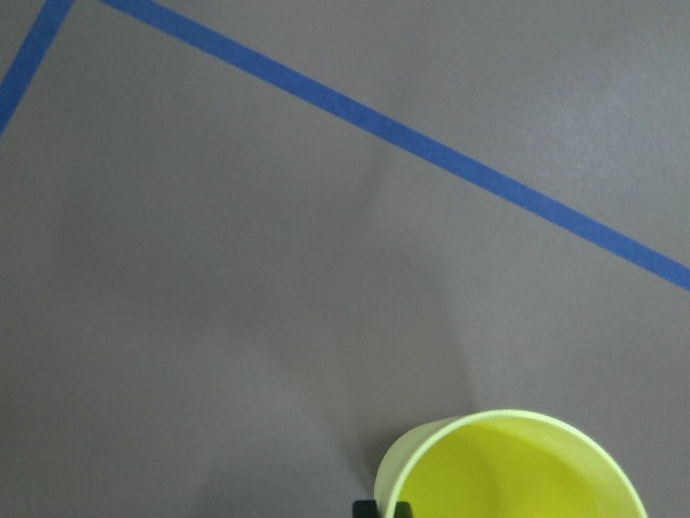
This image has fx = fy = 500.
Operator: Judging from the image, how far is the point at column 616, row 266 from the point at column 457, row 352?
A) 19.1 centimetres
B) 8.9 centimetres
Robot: B)
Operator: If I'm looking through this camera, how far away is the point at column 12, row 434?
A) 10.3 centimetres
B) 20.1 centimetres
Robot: B)
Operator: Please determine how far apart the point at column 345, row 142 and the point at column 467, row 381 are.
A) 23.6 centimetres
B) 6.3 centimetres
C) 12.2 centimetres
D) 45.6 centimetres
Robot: C)
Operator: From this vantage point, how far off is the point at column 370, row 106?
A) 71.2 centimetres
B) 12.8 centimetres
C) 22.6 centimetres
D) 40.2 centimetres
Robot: C)
